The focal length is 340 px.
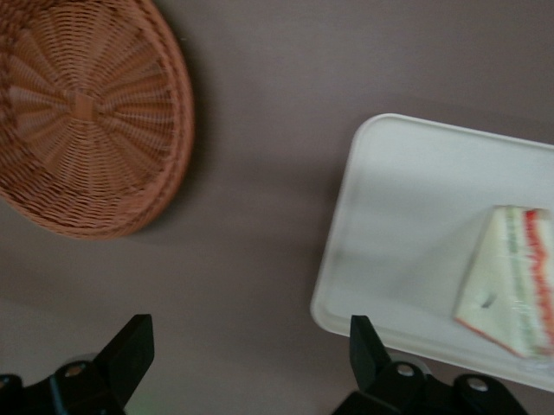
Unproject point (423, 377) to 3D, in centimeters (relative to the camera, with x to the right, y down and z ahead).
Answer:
(4.3, 5.0, 10.0)

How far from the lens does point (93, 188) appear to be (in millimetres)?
412

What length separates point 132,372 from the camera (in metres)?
0.126

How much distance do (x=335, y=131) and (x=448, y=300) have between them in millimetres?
233

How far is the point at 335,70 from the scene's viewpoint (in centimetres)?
33.7

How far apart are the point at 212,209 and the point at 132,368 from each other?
287mm

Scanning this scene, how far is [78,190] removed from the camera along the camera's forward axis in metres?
0.415

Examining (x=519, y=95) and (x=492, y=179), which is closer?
(x=519, y=95)

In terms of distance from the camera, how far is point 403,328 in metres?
0.404

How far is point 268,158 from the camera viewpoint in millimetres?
375

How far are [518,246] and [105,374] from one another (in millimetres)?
395

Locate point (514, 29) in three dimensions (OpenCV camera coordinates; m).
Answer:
(0.212, -0.164, 0.301)

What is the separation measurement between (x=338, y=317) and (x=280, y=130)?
0.777ft

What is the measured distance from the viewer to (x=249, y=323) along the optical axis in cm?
44.4

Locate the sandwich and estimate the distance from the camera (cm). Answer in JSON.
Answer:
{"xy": [511, 290], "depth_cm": 36.9}

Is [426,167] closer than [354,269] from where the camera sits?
Yes

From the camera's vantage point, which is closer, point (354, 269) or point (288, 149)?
point (288, 149)

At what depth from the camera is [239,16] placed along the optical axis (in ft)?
1.108
